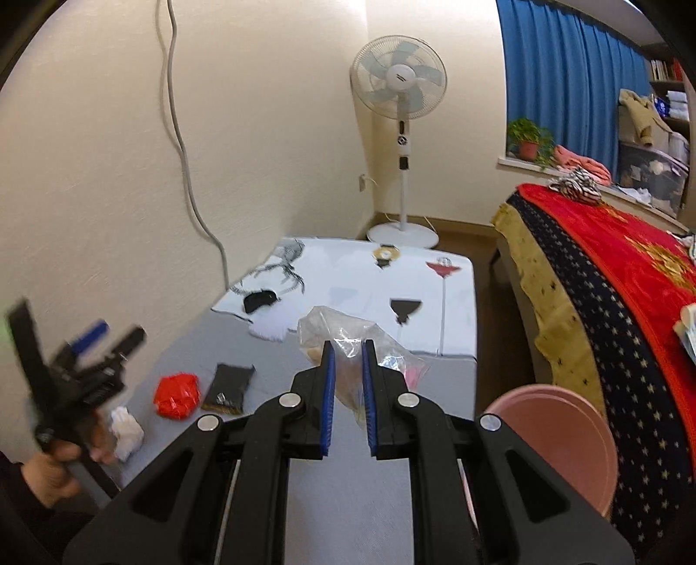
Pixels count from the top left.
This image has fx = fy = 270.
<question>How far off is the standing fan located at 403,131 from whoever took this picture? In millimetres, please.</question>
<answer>1138</answer>
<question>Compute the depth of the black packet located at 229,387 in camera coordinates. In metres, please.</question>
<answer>0.323</answer>
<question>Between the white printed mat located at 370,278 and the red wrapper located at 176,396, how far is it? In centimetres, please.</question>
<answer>41.0</answer>
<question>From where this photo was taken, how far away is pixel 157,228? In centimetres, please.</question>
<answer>33.8</answer>
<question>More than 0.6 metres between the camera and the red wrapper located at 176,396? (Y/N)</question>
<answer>N</answer>
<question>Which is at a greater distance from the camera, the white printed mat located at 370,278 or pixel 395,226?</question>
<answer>pixel 395,226</answer>
